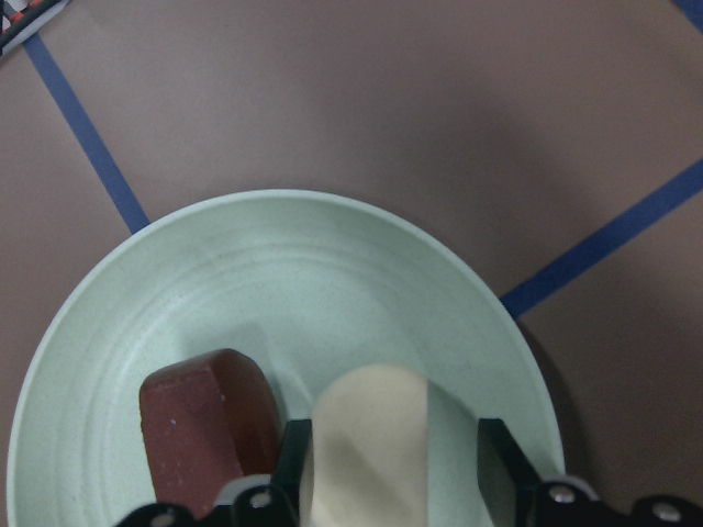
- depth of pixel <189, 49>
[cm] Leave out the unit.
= 24
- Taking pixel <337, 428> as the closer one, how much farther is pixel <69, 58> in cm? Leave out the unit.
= 9
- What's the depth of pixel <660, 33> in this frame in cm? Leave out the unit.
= 20
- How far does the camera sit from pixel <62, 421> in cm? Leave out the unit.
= 20
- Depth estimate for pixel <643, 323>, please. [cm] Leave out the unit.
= 19
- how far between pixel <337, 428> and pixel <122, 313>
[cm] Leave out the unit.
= 11
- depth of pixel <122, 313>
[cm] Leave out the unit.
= 21
